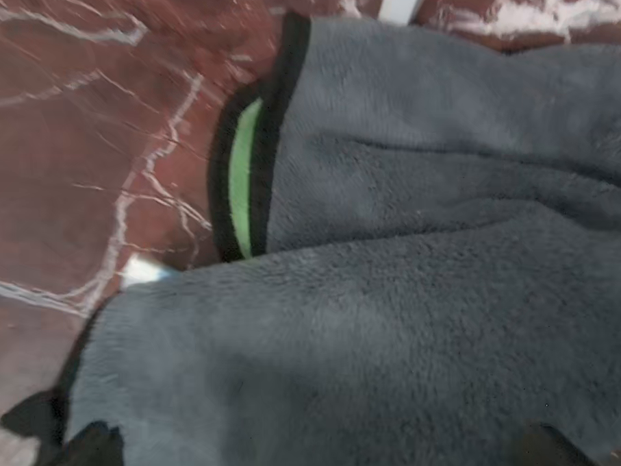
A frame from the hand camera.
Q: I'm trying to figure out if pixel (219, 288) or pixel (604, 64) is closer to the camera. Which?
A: pixel (219, 288)
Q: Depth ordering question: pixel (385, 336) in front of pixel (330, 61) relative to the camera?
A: yes
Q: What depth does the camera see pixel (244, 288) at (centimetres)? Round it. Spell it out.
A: fourteen centimetres
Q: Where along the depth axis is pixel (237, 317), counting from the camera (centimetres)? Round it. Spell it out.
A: fourteen centimetres
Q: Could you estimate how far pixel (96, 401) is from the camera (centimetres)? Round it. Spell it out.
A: fifteen centimetres
